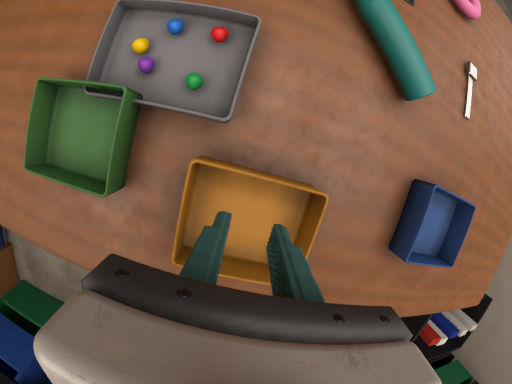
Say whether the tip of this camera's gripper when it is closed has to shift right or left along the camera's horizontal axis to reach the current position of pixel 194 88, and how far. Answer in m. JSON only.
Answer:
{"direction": "left", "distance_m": 0.067}

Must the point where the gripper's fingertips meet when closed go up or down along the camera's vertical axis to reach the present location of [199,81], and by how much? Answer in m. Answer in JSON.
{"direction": "up", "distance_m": 0.161}

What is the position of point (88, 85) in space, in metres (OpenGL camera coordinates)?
(-0.205, 0.130, -0.208)

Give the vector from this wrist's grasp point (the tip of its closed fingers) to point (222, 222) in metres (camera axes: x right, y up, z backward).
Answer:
(-0.017, 0.011, 0.029)

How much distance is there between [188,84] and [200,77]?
0.016 meters

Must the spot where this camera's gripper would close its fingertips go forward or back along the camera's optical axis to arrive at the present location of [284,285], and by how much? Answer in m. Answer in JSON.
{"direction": "back", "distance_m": 0.076}

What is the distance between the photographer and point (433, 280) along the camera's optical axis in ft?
1.274

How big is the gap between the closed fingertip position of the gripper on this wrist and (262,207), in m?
0.120

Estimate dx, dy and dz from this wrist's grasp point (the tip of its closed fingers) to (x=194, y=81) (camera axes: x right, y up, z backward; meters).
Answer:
(-0.066, 0.160, -0.056)

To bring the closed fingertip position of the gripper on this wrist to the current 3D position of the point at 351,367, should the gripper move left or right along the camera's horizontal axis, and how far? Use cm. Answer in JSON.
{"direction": "right", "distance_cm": 3.0}

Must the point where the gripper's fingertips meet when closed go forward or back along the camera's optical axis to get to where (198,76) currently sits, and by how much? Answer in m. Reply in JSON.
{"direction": "forward", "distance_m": 0.058}

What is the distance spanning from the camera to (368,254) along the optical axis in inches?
13.53

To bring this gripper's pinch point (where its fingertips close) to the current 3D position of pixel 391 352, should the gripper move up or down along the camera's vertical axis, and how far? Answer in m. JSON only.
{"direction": "down", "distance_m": 0.016}

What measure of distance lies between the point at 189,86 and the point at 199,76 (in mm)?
17

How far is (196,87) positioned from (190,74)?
1.8 centimetres

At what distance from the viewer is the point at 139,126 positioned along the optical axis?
0.266m

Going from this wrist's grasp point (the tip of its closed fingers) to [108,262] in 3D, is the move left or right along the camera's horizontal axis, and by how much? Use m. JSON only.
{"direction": "left", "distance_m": 0.043}

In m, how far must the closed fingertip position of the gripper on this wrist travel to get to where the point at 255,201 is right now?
0.118

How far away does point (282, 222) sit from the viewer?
310 mm

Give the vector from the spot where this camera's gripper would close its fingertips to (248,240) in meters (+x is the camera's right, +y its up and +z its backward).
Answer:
(-0.005, -0.034, -0.128)
